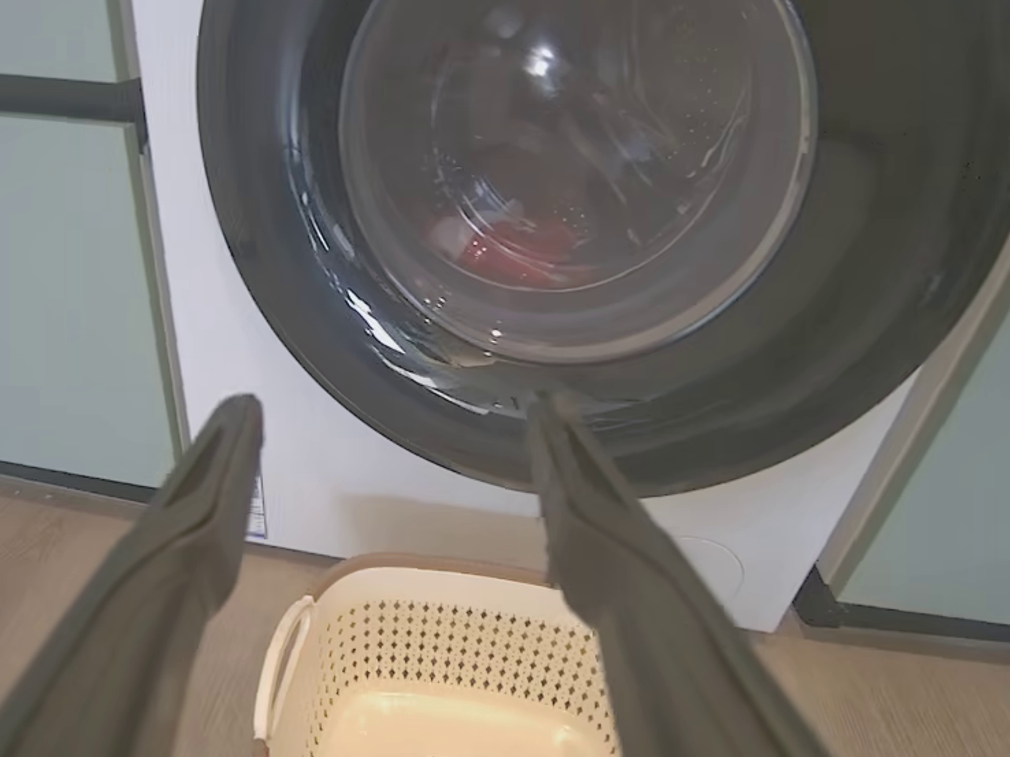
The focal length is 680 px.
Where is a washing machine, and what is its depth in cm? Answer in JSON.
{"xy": [597, 111], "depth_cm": 45.8}
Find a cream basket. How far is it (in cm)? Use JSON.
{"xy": [433, 679], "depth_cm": 61.0}
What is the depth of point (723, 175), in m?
0.448
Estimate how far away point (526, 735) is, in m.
0.583
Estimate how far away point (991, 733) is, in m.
0.608
